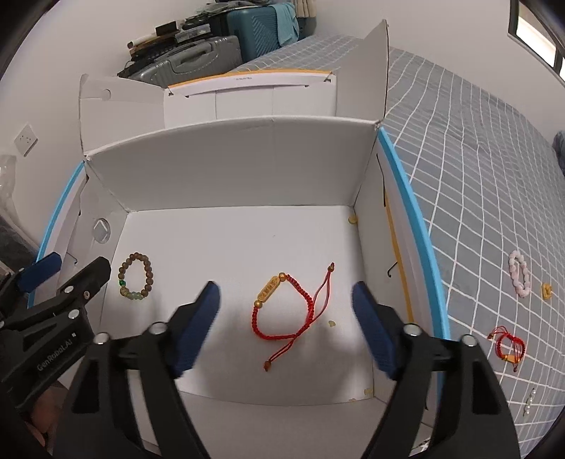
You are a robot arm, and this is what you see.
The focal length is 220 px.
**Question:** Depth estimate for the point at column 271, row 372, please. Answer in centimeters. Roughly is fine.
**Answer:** 17 cm

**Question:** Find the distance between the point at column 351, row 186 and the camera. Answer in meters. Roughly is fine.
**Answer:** 0.23 m

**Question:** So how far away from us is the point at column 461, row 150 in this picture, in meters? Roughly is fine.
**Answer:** 0.36 m

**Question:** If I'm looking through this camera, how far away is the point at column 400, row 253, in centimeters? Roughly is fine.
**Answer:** 13 cm

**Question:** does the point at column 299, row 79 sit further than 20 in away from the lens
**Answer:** no

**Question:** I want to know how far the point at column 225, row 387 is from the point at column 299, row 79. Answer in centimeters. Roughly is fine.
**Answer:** 47 cm

